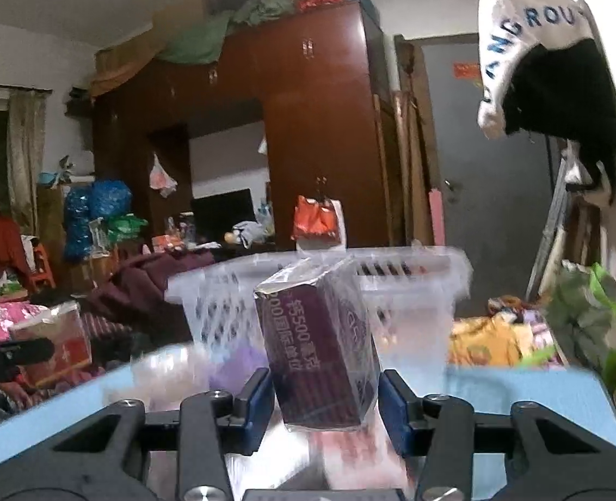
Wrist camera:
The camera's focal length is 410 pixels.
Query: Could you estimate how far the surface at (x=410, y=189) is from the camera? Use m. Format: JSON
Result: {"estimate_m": 2.705}
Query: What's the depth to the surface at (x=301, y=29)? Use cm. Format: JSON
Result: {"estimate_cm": 252.9}
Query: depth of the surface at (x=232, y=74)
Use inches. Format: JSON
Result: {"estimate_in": 110.0}
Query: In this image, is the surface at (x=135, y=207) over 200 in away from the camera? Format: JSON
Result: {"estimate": false}
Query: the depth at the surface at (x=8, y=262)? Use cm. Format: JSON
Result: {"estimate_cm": 262.8}
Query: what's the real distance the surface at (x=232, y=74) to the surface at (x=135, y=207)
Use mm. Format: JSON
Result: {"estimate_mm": 1437}
